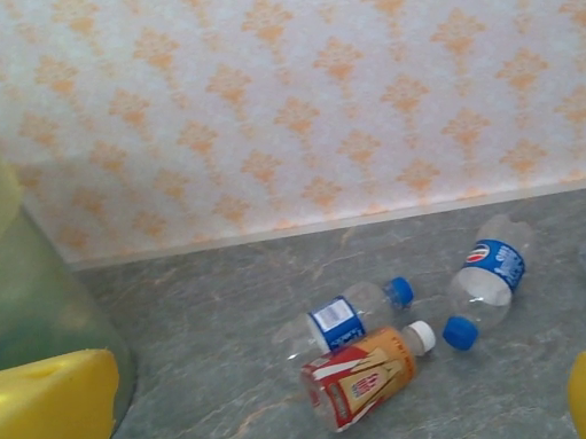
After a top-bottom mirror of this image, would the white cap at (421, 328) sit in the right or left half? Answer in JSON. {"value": "right"}
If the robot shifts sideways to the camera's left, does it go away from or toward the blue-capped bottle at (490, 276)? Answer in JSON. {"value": "away from"}
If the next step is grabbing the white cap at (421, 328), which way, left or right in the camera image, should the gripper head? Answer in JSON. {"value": "right"}
